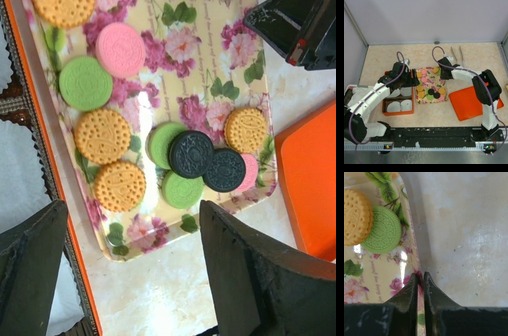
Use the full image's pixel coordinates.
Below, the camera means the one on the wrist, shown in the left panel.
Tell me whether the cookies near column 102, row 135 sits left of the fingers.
Yes
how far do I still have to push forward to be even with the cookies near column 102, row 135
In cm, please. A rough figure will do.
Approx. 11cm
